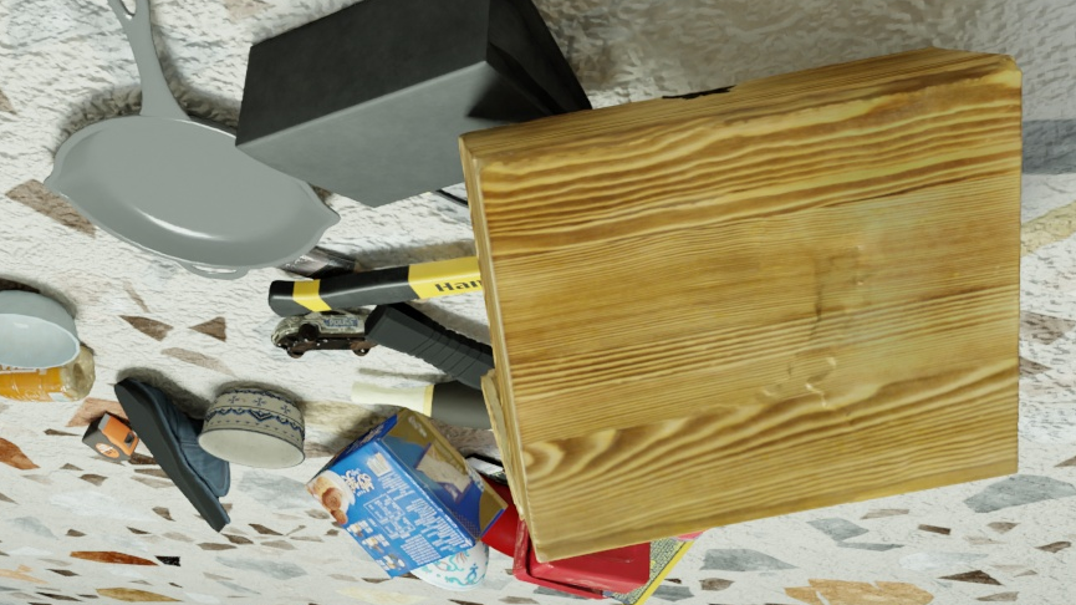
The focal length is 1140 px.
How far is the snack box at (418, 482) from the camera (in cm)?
126.9
